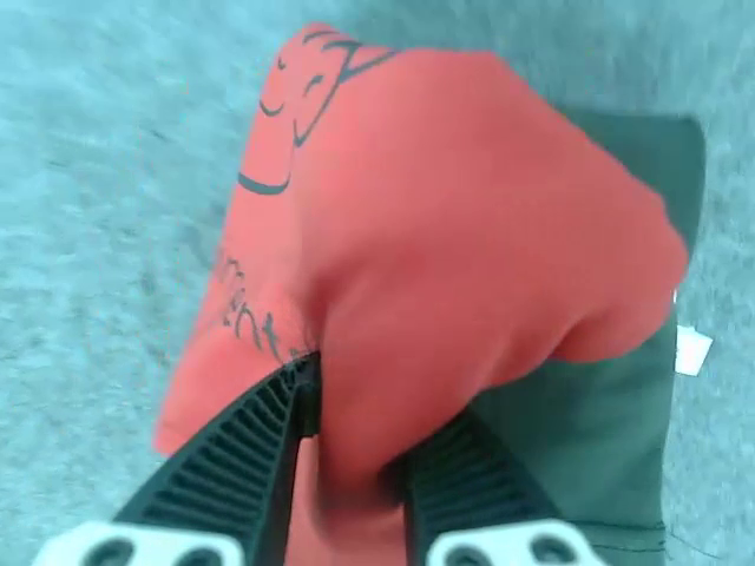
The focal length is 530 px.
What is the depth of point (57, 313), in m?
0.257
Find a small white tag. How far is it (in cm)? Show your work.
Position in the image: (695, 349)
Endpoints: (692, 376), (695, 331)
Size in the image = sqrt((695 - 692)^2 + (376 - 331)^2) = 45 px
True size ≈ 2.3 cm
Depth = focal length * true size / size in the image = 530 * 2.3 / 45 = 27.1 cm
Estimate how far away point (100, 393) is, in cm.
26.1
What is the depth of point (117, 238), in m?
0.255
